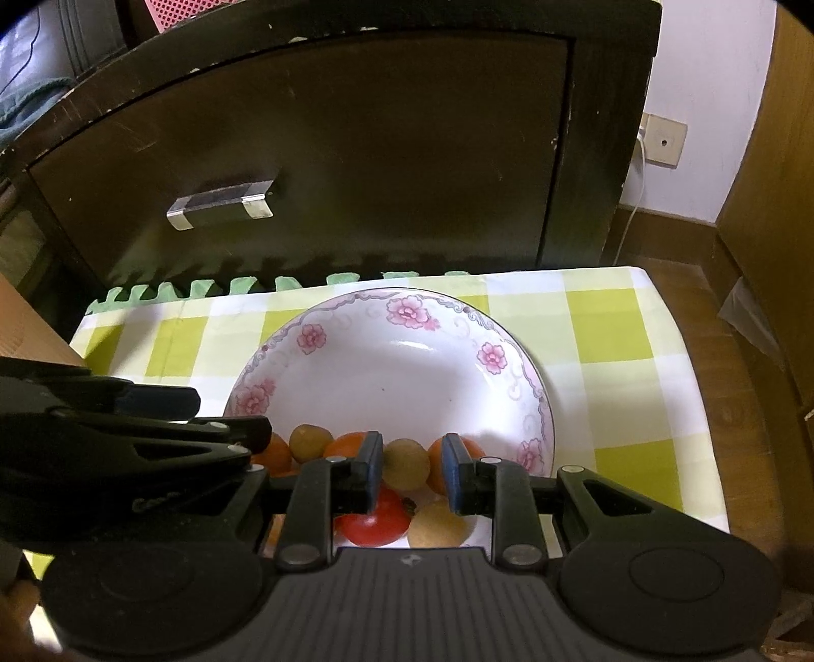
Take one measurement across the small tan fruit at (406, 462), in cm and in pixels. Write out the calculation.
Physical span ~ 2.6 cm
Endpoints: (405, 493), (408, 439)
Span in pixels = sqrt((408 - 405)**2 + (493 - 439)**2) = 54 px
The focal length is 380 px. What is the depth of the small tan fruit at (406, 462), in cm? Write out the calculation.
Depth = focal length * physical span / span in pixels = 380 * 2.6 / 54 = 18.3 cm
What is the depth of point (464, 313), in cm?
21.8
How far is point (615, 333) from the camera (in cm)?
23.0
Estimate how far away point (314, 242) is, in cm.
26.8
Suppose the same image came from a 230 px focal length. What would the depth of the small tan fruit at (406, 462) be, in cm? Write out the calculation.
Depth = focal length * physical span / span in pixels = 230 * 2.6 / 54 = 11.1 cm
